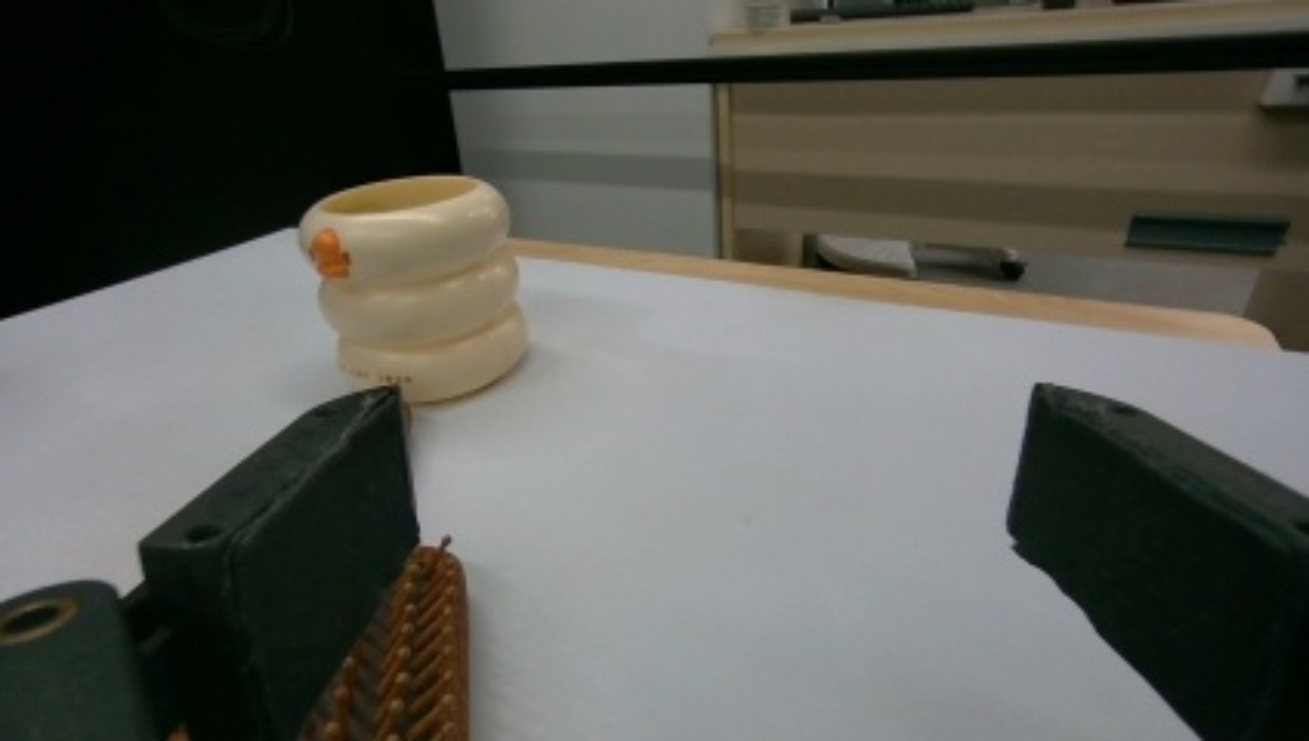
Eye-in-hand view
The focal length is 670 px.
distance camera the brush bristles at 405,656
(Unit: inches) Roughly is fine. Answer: In camera coordinates, the brush bristles at 405,656 has a depth of 7 in.
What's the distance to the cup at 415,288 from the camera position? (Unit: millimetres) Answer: The depth of the cup at 415,288 is 315 mm.
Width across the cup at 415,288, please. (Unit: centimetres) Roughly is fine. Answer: The physical width of the cup at 415,288 comes out to 10 cm.
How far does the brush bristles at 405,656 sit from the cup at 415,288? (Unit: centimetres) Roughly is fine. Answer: distance from the cup at 415,288 to the brush bristles at 405,656 is roughly 18 cm
